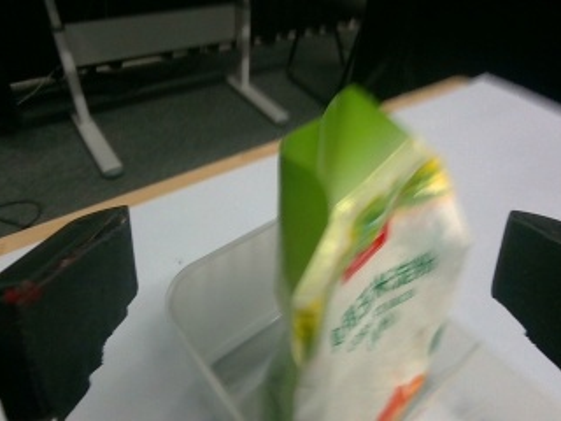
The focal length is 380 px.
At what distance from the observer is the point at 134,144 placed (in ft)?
5.086

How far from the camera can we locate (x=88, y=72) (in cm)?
191.6

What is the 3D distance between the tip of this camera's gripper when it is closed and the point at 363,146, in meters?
0.046

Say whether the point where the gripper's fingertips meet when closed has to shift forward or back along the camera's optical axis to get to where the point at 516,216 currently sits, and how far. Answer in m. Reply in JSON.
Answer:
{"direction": "back", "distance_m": 0.032}

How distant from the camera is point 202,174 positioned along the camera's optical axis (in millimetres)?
422

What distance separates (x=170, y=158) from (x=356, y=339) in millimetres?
1446

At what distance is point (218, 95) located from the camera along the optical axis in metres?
1.908

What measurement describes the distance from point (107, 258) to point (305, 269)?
0.228ft

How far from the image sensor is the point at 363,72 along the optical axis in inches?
65.01

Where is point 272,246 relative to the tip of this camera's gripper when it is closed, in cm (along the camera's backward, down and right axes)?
(-11.4, 1.4, -1.4)

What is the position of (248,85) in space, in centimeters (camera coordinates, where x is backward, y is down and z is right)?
(-190.7, -62.8, -16.3)

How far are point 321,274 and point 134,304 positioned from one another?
204 mm

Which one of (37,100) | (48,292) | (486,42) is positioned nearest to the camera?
(48,292)

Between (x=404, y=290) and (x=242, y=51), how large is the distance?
5.923ft

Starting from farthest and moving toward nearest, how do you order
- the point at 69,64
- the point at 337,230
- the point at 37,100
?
the point at 37,100 → the point at 69,64 → the point at 337,230

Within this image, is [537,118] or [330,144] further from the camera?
[537,118]

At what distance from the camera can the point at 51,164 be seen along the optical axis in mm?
1423

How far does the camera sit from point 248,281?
227 millimetres

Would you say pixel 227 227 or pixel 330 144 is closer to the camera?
pixel 330 144

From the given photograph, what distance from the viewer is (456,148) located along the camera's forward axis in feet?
1.582

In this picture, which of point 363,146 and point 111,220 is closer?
point 111,220

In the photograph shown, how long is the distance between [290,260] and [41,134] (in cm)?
176.2

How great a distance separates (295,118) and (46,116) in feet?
3.620

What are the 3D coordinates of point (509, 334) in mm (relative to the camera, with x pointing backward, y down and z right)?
(-287, 94, 174)

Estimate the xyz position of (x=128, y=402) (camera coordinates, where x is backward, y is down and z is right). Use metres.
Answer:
(-0.232, 0.118, -0.093)

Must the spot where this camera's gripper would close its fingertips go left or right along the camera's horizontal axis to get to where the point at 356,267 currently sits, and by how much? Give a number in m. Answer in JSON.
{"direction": "right", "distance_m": 0.021}

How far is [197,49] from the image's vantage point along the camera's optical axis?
2.180 meters
